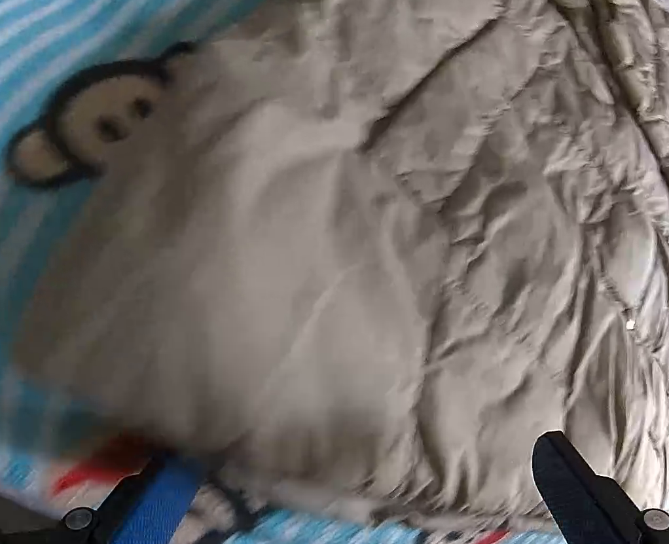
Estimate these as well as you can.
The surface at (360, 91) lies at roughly 5.2 in from the camera.
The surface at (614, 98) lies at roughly 9.1 in from the camera.
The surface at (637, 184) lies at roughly 8.9 in from the camera.
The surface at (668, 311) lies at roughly 10.9 in from the camera.
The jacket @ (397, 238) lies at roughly 5.1 in from the camera.
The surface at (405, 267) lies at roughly 5.0 in from the camera.
